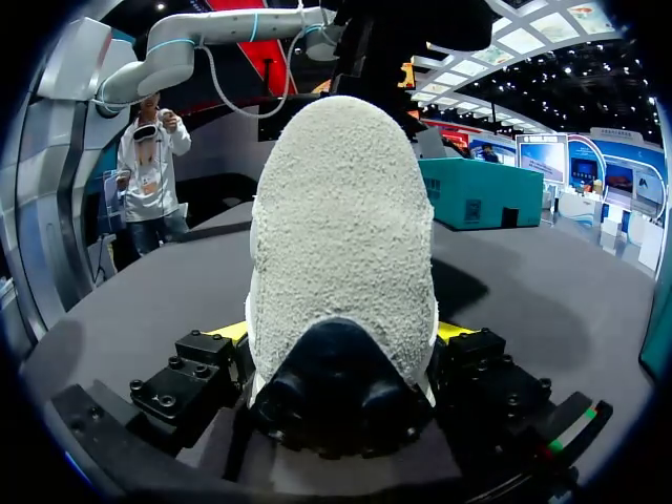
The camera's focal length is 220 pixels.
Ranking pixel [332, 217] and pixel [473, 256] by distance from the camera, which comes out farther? pixel [473, 256]
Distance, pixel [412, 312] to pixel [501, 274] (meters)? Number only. 0.219
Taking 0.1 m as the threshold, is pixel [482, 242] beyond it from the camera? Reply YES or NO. YES
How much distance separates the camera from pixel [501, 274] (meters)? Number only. 0.214
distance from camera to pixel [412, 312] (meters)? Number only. 0.072
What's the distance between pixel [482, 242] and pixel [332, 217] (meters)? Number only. 0.351
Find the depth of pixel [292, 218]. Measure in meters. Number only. 0.075
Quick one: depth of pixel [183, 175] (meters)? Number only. 2.330
